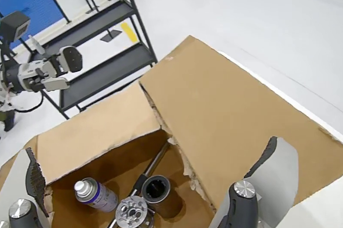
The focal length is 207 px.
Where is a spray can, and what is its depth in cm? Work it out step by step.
Position in the image: (95, 195)
Edges: (90, 206), (101, 184)
Span in the image = sqrt((101 - 90)^2 + (206 - 184)^2) = 25 px
True span: about 4.1 cm
Depth = focal length * true span / span in the image = 207 * 4.1 / 25 = 33.9 cm
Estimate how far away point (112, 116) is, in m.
0.36
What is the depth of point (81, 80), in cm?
159.2
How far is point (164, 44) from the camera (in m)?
2.16
